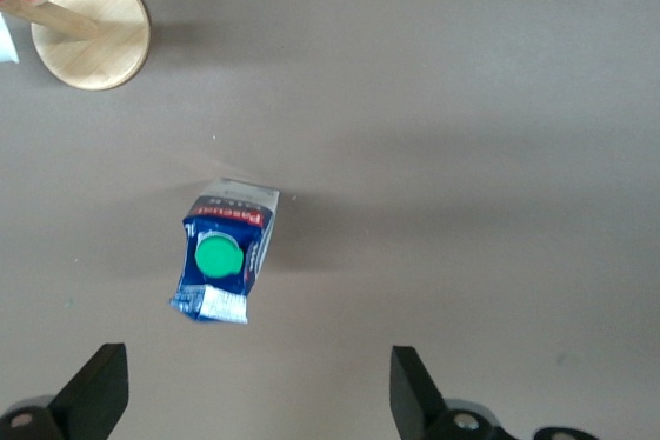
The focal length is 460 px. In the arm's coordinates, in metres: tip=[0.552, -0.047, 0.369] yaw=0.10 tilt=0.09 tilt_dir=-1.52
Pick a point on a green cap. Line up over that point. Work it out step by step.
Green cap: pixel (219, 258)
Where the gripper would land: (279, 199)
Gap right in the image ≈ -0.042 m
Gap up in the image ≈ -0.011 m
Image right, in the arm's axes = (cos(yaw), sin(yaw)) = (cos(0.10), sin(0.10)) = (0.995, 0.100)
Image up, in the arm's axes = (-sin(yaw), cos(yaw)) = (-0.100, 0.995)
Move = gap right × image right + gap up × image up = -0.042 × (0.995, 0.100) + (-0.011) × (-0.100, 0.995) = (-0.041, -0.015) m
Target = tip + move = (0.552, -0.047) + (-0.041, -0.015) = (0.511, -0.062) m
Length of the move = √((-0.041)² + (-0.015)²) = 0.044 m
Lined up already (within 0.02 m)? 0.044 ≥ 0.02, so no
